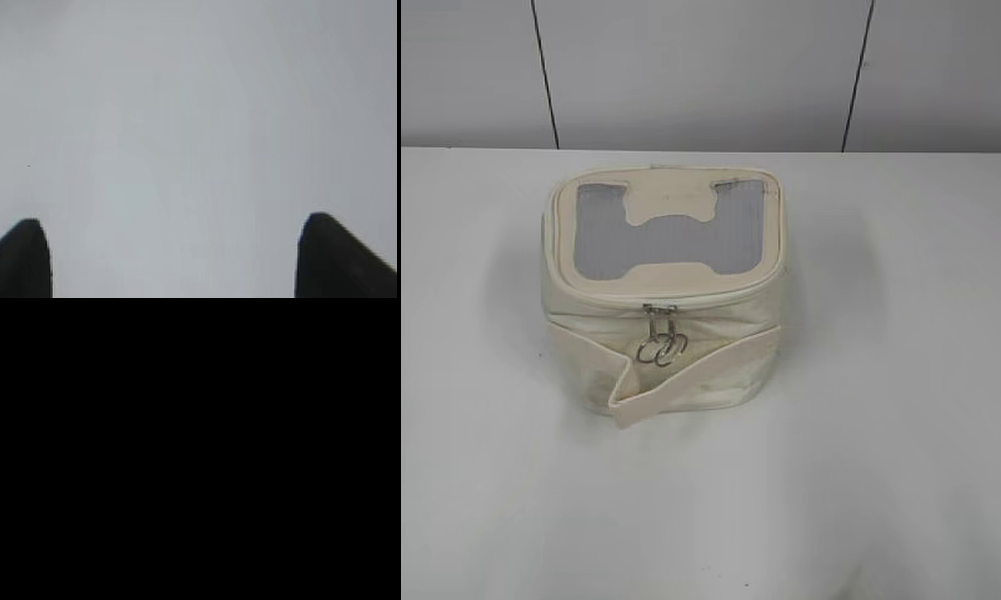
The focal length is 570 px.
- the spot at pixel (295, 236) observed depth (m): 0.364
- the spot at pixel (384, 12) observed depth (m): 0.476
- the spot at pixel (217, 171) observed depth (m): 0.389
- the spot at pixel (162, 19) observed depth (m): 0.468
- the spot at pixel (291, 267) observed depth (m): 0.353
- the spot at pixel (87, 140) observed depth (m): 0.401
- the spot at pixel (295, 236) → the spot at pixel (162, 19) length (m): 0.212
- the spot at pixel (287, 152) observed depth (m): 0.399
